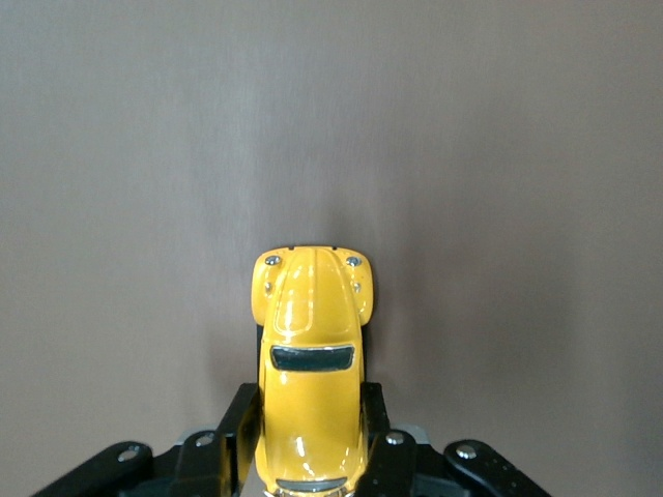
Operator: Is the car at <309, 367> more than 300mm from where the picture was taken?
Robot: No.
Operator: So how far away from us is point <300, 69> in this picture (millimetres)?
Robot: 164
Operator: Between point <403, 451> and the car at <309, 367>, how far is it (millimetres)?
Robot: 47
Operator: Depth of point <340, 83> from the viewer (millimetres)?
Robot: 164
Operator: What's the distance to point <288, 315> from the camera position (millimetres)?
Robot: 148
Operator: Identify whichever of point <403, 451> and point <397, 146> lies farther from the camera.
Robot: point <397, 146>
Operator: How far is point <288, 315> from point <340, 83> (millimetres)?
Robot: 96
